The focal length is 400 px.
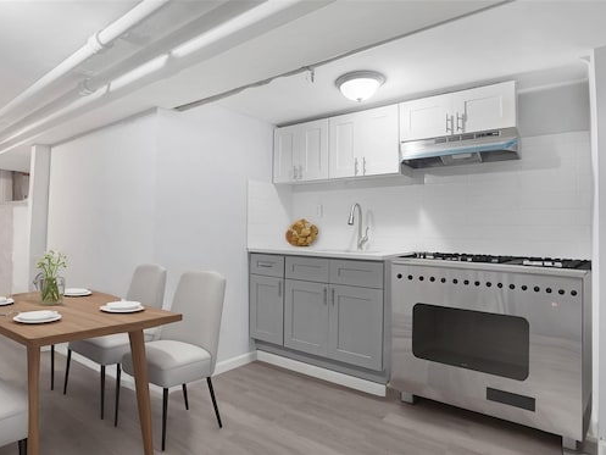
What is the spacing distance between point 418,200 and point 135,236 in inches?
93.4

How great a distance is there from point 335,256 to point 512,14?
1.89 metres

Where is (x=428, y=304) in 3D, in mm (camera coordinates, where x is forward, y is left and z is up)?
(2757, -844, -518)

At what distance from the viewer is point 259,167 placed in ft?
12.7

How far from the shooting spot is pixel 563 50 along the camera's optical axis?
2376 millimetres

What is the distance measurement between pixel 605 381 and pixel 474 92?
1934mm

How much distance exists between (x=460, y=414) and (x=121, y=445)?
2123 mm

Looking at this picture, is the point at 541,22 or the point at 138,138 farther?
the point at 138,138

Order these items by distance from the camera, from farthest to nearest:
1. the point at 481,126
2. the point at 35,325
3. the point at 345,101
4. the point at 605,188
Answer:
the point at 345,101 → the point at 481,126 → the point at 605,188 → the point at 35,325

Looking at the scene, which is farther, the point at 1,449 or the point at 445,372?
the point at 445,372

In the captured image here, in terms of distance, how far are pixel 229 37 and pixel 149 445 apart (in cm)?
203

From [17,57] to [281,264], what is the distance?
2.33 m

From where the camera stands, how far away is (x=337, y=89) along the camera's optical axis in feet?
9.95

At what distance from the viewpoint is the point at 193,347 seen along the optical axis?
2.46 m

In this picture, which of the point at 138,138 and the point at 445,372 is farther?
the point at 138,138

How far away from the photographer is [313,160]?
3.72 meters

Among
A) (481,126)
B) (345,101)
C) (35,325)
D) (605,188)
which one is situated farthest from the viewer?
(345,101)

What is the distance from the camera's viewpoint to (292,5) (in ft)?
5.20

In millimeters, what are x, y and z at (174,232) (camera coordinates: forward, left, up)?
(3172, 1021, -39)

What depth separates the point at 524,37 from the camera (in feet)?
7.29

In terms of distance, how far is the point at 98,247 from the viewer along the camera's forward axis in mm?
3631

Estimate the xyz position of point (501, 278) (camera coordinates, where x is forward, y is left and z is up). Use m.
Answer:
(2.50, -1.20, -0.31)

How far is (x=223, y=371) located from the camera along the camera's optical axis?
11.2 feet
